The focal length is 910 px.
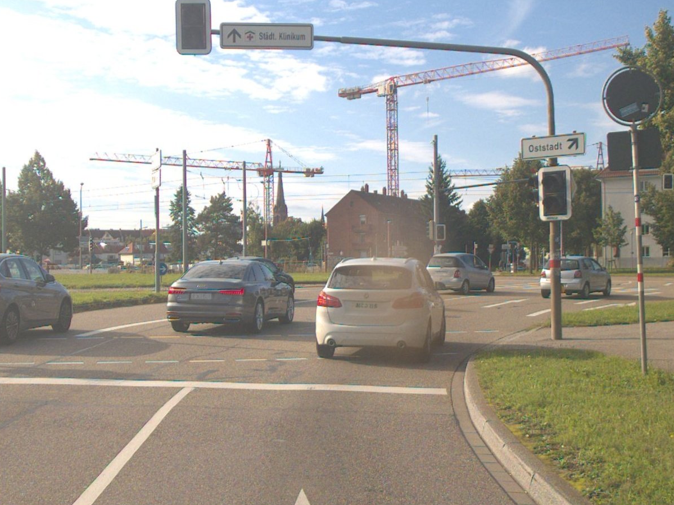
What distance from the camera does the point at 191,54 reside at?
1666 centimetres

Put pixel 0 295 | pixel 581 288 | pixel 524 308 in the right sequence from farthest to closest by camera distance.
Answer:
pixel 581 288 → pixel 524 308 → pixel 0 295

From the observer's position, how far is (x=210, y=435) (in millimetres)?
8089

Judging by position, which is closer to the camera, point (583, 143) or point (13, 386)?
point (13, 386)

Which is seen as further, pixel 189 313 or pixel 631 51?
pixel 631 51

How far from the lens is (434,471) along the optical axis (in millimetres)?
6802

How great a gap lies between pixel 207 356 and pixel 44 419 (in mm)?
5801

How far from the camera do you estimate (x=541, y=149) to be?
17633mm

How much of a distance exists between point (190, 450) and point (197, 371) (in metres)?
4.96

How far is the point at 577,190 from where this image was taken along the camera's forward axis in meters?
18.3

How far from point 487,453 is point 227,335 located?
11.0 m

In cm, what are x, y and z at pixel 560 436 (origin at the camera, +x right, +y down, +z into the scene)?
(179, 140, 734)

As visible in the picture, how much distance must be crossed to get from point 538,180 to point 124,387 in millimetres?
49737

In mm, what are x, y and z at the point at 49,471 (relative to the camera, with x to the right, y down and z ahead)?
(-2113, 1529, 6573)

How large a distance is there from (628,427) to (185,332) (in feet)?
40.6

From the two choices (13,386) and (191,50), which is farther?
(191,50)

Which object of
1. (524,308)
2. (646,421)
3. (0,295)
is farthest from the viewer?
(524,308)

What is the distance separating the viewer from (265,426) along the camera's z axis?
8.35 m

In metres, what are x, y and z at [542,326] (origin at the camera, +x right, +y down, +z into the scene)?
(4.58, 1.56, 20.42)

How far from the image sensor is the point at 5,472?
6461 millimetres

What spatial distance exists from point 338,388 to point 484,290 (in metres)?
26.7

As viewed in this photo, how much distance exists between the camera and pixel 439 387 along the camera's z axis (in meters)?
11.2

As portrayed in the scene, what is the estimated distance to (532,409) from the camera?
844cm
